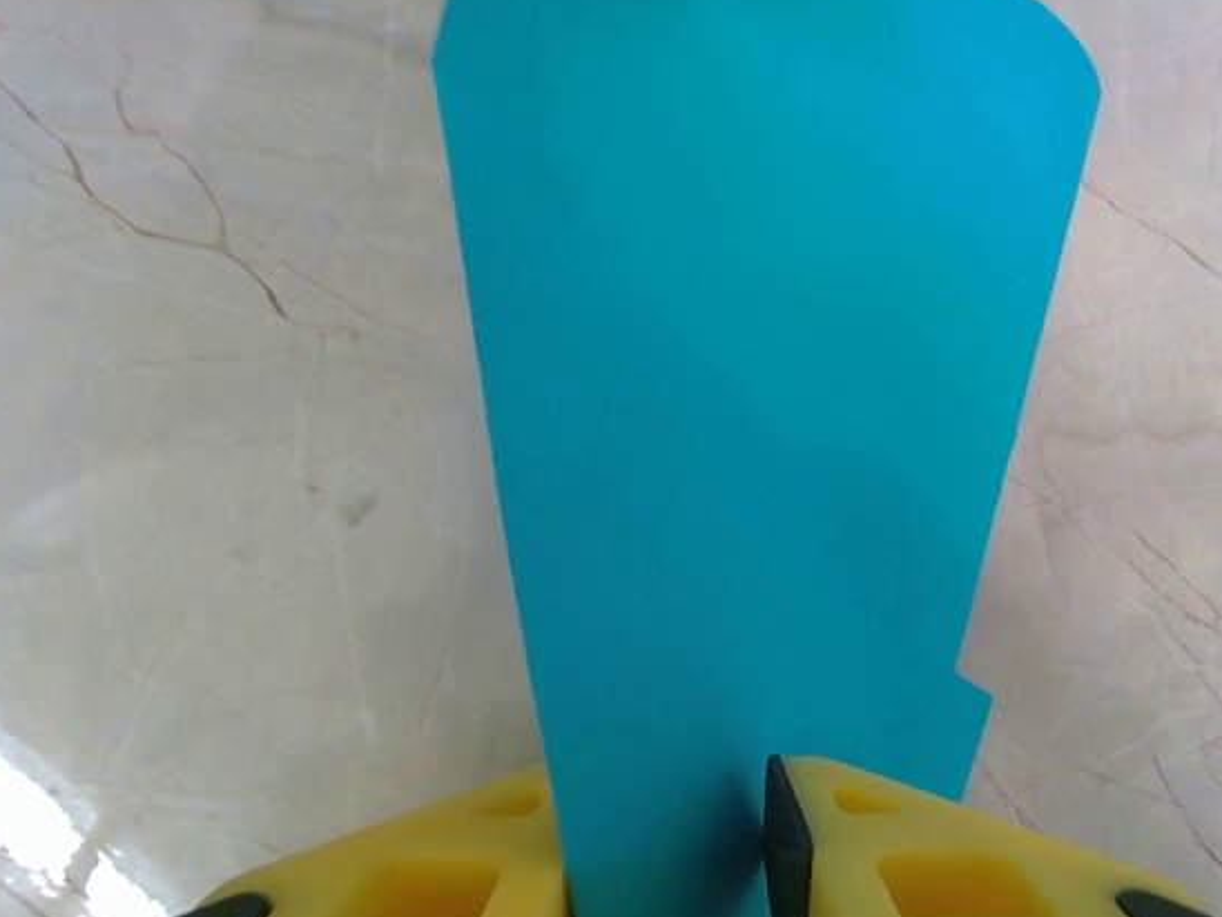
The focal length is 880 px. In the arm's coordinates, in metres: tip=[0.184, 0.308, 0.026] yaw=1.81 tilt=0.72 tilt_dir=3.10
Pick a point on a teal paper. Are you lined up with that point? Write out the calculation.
Teal paper: pixel (768, 184)
Spot straight below the gripper: (690, 802)
Gap right in the picture ≈ 0.015 m
Gap up in the picture ≈ 0.081 m
Picture right, in the arm's axes = (cos(yaw), sin(yaw)) = (cos(1.81), sin(1.81)) = (-0.237, 0.972)
Picture up, in the arm's axes = (-sin(yaw), cos(yaw)) = (-0.972, -0.237)
Move = gap right × picture right + gap up × picture up = 0.015 × (-0.237, 0.972) + 0.081 × (-0.972, -0.237) = (-0.082, -0.005) m
Target = tip + move = (0.184, 0.308) + (-0.082, -0.005) = (0.102, 0.303) m
Distance to move = √((-0.082)² + (-0.005)²) = 0.082 m
Lined up (within 0.02 m)? 0.082 ≥ 0.02, so no
